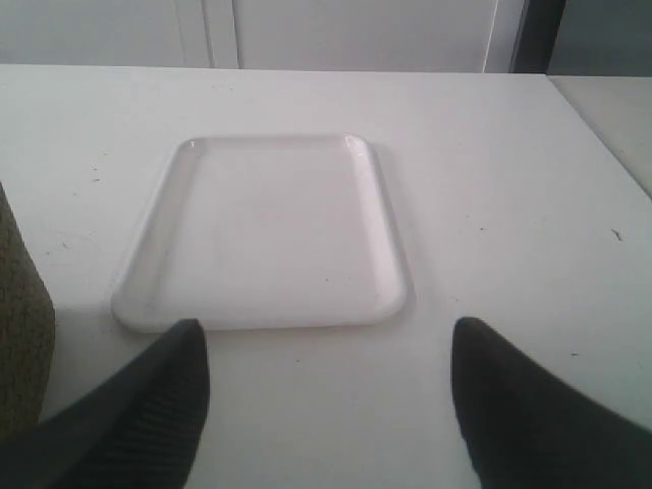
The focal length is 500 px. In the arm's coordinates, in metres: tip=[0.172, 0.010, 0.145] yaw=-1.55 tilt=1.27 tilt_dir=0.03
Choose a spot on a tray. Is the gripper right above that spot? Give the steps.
Tray: pixel (267, 232)
Going straight down, the gripper lands: below the picture
Gap right in the picture ≈ -0.044 m
Gap up in the picture ≈ 0.235 m
Picture right, in the arm's axes = (cos(yaw), sin(yaw)) = (cos(-1.55), sin(-1.55)) = (0.021, -1.000)
Picture up, in the arm's axes = (-sin(yaw), cos(yaw)) = (1.000, 0.021)
Move = gap right × picture right + gap up × picture up = -0.044 × (0.021, -1.000) + 0.235 × (1.000, 0.021) = (0.234, 0.049) m
New position = tip + move = (0.172, 0.010) + (0.234, 0.049) = (0.406, 0.059) m
Distance to move = √(0.234² + 0.049²) = 0.239 m
Lined up (within 0.02 m)? 0.239 ≥ 0.02, so no
